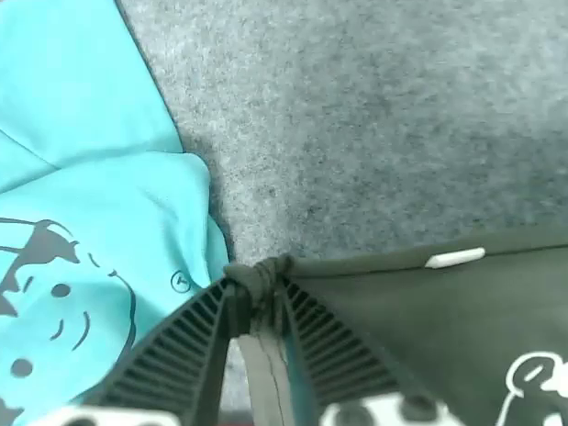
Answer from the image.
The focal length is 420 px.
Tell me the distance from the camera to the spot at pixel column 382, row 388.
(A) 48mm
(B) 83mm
(B) 83mm
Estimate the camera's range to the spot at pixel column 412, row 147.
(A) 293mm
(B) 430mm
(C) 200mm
(C) 200mm
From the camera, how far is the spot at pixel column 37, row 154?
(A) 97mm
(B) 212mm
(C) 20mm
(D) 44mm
(B) 212mm
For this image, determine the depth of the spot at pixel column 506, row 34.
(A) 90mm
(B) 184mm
(B) 184mm
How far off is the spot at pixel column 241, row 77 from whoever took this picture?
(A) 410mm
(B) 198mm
(B) 198mm
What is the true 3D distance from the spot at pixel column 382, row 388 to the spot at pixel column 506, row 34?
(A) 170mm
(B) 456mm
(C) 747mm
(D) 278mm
(A) 170mm
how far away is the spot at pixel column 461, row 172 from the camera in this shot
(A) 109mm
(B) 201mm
(B) 201mm
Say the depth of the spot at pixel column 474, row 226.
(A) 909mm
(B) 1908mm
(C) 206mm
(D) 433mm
(C) 206mm
